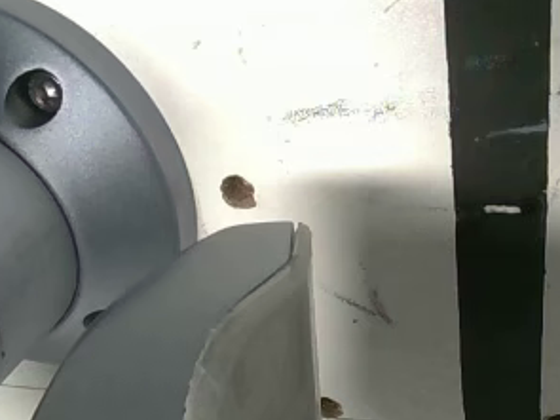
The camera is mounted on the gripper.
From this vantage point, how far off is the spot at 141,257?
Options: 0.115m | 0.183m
0.183m
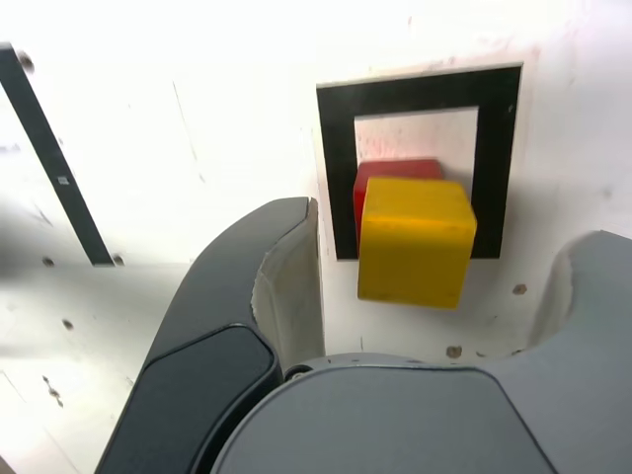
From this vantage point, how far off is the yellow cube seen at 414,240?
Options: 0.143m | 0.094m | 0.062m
0.143m
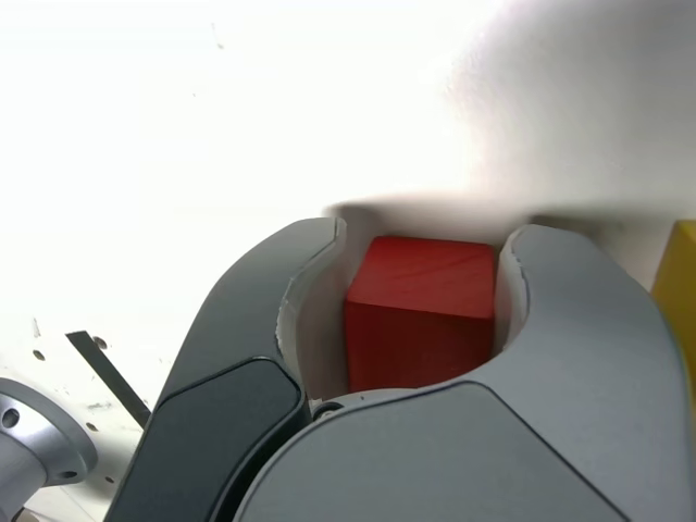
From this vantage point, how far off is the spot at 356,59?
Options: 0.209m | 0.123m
0.123m
